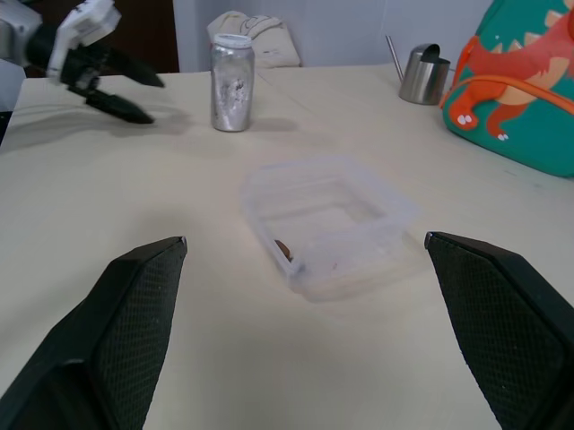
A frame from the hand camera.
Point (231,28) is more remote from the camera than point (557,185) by nine hundred forty-two millimetres.
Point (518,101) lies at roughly four hundred fifty millimetres from the camera.
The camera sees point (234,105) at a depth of four hundred fifty-nine millimetres.
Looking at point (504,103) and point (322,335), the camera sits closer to point (322,335).
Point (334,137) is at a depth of four hundred eighty-eight millimetres.
